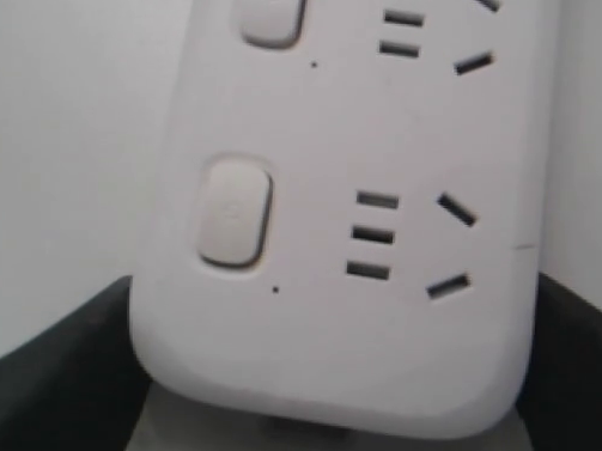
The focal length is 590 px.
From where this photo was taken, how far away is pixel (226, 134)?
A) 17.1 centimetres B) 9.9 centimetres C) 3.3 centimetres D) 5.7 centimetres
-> B
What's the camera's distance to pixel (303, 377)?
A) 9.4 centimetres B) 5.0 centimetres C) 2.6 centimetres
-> A
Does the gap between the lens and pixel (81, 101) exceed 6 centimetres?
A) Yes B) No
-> A
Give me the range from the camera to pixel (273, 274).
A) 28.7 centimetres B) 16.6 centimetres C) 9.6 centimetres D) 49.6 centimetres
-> C
